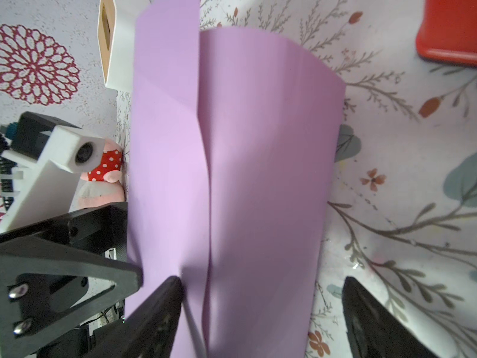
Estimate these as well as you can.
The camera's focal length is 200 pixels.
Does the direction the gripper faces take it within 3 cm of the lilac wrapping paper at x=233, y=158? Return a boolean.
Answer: false
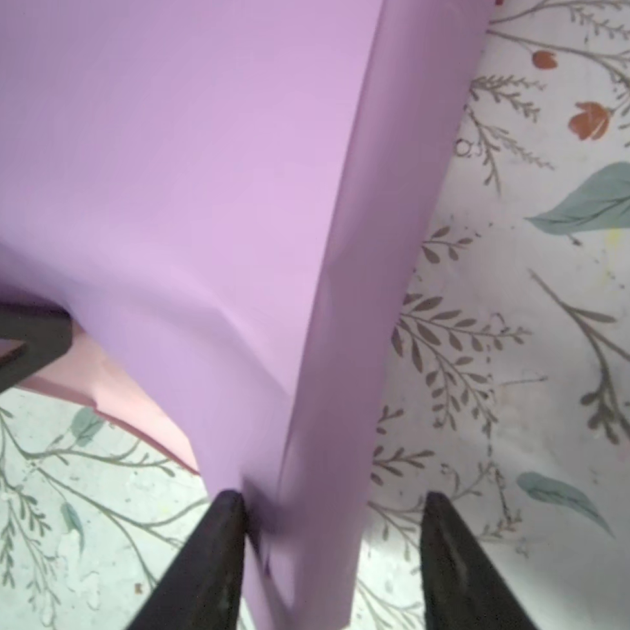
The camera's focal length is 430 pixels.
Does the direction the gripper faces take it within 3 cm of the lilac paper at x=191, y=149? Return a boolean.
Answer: false
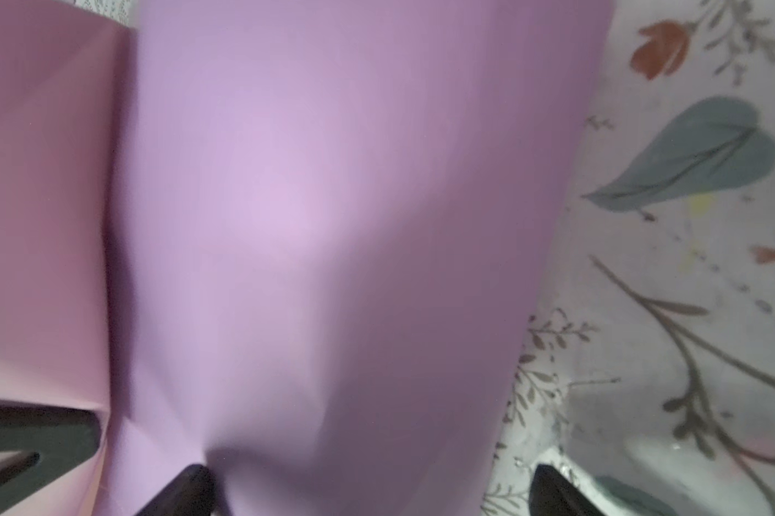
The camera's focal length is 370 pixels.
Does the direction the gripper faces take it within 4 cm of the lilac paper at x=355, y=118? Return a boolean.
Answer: false
